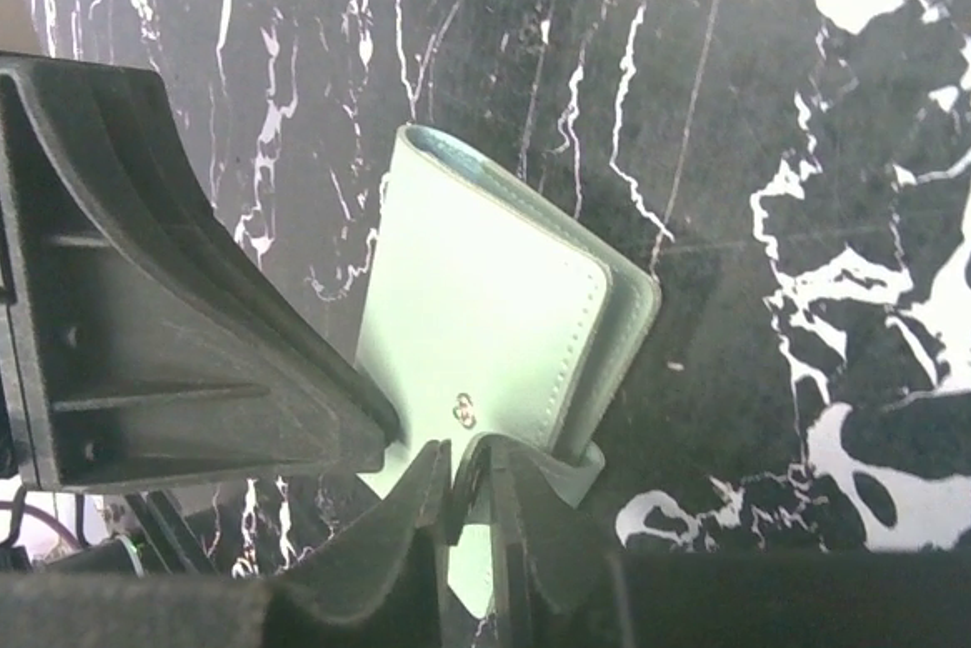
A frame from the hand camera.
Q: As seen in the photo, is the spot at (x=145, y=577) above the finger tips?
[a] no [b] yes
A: a
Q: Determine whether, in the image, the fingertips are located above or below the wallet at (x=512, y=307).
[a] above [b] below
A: b
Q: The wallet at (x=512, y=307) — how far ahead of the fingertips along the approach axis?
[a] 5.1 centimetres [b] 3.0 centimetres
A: b
